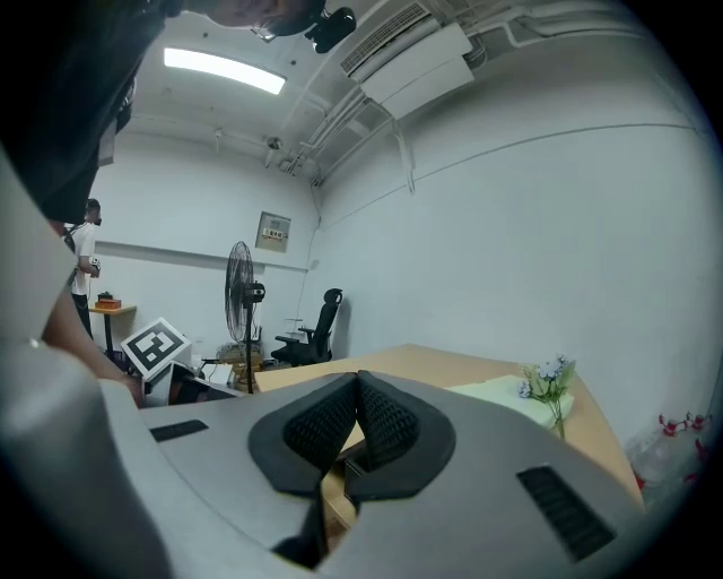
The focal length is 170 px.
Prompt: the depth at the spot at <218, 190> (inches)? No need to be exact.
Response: I'd estimate 65 in.

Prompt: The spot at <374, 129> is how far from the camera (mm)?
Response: That's 1573 mm.

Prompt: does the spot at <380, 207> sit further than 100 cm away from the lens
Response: yes

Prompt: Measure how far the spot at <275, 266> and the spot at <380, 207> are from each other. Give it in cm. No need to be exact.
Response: Roughly 158 cm in a straight line.

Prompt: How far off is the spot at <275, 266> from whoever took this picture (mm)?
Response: It's 2205 mm away.

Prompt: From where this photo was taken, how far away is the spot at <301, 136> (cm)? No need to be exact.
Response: That's 179 cm.

